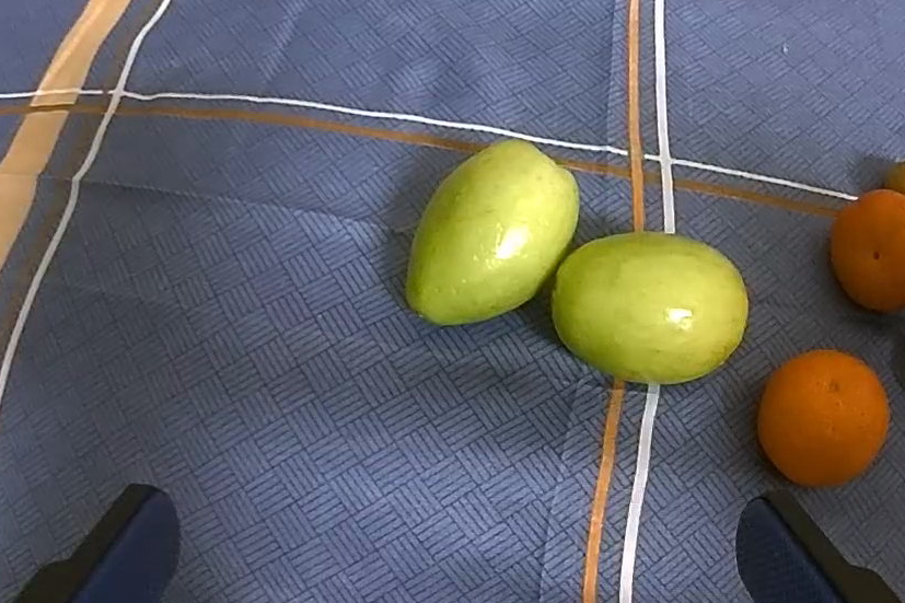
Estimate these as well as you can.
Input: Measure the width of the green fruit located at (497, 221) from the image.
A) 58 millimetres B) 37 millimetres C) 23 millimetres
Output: B) 37 millimetres
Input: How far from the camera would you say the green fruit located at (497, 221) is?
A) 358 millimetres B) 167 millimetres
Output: B) 167 millimetres
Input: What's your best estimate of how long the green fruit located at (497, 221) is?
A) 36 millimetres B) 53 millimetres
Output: B) 53 millimetres
